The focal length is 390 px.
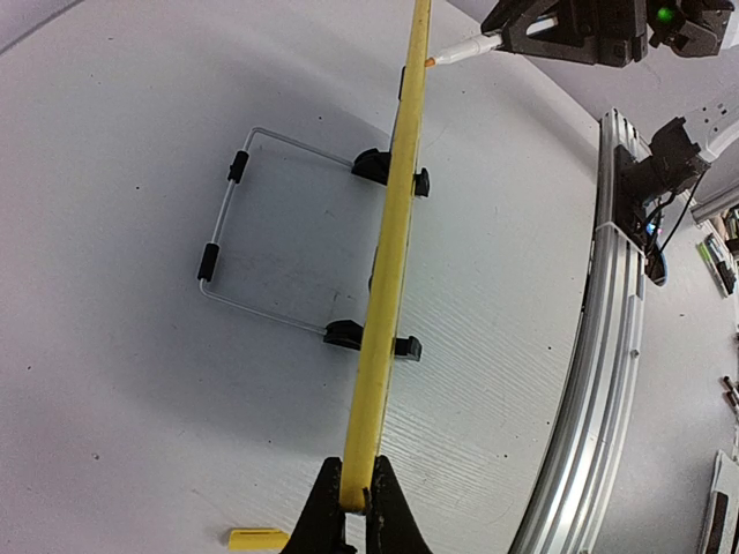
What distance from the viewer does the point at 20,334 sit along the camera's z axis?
210 millimetres

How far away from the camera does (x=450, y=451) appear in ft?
0.960

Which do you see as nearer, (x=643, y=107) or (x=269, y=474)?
(x=269, y=474)

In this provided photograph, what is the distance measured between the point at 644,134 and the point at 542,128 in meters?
0.315

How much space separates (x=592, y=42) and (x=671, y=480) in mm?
551

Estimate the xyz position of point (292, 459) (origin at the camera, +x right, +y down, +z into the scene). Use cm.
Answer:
(-4.7, 13.3, 25.1)

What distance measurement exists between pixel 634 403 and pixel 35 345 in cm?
60.4

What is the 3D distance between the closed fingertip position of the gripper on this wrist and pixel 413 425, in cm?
21.3

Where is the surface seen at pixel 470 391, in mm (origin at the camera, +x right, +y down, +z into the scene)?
(95, 104, 317)

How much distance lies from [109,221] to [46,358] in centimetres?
11.6

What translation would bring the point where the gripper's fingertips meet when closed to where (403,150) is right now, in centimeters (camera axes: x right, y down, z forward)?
(1.1, -8.2, 0.3)

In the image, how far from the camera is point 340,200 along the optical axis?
1.109ft

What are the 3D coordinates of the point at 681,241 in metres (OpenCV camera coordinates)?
(0.609, -0.054, 0.568)

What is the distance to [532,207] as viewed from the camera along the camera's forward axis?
0.429m

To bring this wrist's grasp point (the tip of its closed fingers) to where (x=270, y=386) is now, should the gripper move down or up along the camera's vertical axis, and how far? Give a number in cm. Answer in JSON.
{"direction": "down", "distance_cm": 3.0}

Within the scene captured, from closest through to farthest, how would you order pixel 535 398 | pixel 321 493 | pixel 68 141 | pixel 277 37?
pixel 321 493 < pixel 68 141 < pixel 535 398 < pixel 277 37

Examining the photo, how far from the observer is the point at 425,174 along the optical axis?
36.8 centimetres

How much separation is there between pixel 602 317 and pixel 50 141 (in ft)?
1.968

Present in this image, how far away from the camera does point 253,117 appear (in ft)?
1.111

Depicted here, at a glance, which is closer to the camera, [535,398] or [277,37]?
[535,398]

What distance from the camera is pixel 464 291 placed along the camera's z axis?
0.351m

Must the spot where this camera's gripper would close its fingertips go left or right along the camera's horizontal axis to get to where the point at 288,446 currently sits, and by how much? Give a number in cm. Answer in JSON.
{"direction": "left", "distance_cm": 5.0}

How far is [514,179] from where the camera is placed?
0.435 metres

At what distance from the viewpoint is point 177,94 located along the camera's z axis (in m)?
0.321

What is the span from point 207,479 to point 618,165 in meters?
0.666

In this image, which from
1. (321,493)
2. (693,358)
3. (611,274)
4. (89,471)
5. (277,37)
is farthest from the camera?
(693,358)

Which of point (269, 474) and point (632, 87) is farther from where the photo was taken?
point (632, 87)
